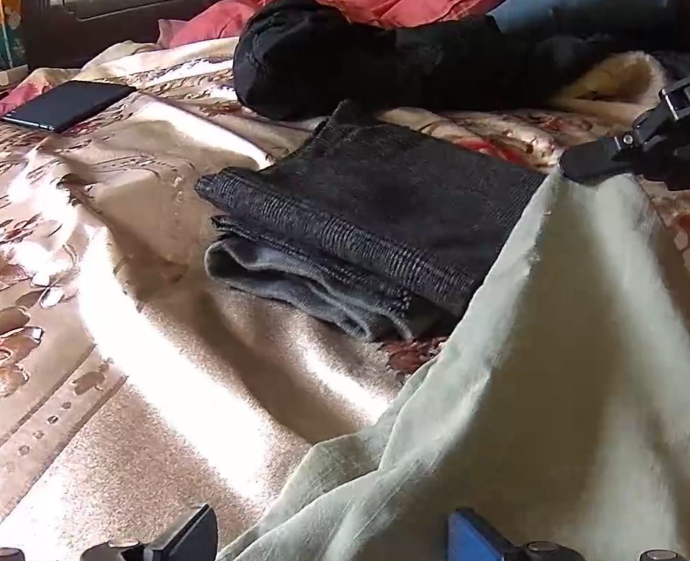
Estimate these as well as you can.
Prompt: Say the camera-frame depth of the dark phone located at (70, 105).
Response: About 79.8 centimetres.

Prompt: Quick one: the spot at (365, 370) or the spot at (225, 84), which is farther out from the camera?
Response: The spot at (225, 84).

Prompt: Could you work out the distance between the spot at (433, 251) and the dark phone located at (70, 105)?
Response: About 78.1 centimetres.

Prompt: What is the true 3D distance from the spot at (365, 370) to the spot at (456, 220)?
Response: About 12.7 centimetres.

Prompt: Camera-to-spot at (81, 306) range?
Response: About 28.2 centimetres.

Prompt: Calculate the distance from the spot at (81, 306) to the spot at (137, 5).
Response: About 108.6 centimetres.

